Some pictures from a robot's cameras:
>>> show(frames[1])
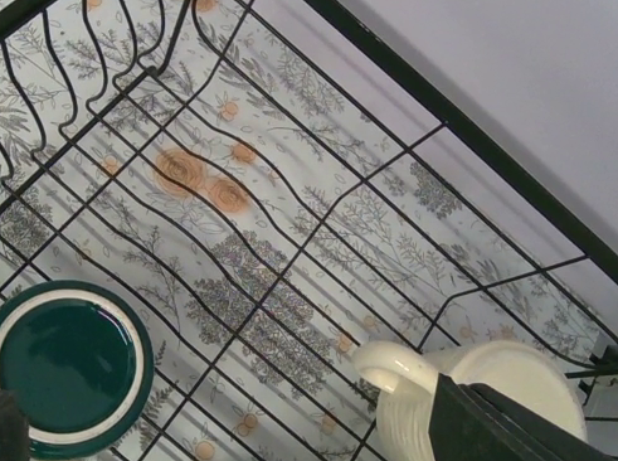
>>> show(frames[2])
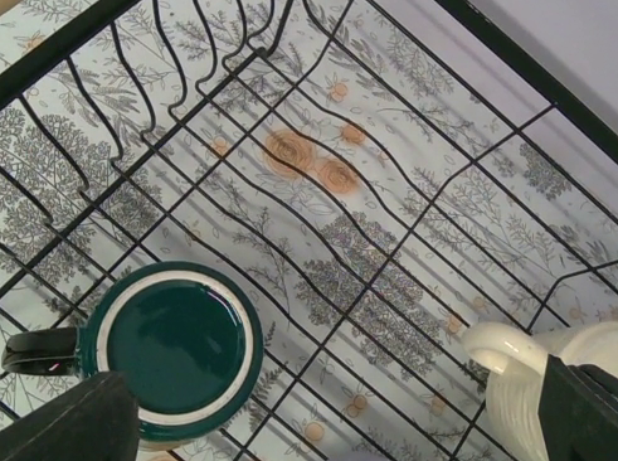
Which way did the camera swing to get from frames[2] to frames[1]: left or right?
Right
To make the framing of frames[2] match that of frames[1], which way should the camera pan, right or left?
Right
